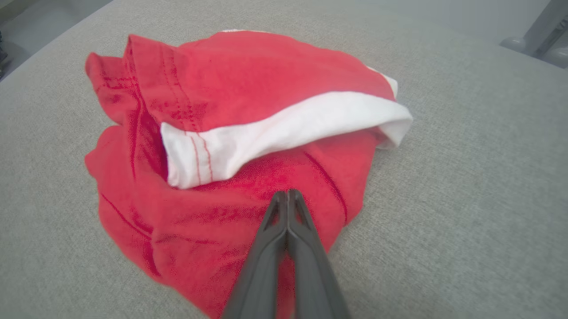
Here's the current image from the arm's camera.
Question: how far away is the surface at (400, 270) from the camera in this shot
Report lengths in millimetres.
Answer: 119 millimetres.

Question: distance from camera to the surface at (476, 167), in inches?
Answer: 5.9 inches.

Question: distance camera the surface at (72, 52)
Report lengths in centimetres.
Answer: 30.2 centimetres.

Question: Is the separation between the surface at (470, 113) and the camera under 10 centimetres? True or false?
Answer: False.

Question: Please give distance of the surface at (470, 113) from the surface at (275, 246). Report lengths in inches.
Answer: 7.7 inches.

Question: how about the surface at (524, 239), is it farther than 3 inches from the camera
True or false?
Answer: True.

